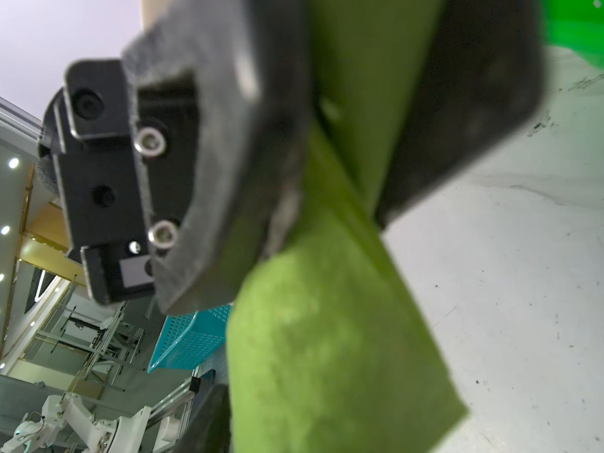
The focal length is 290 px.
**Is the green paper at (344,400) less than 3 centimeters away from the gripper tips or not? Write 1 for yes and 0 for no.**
0

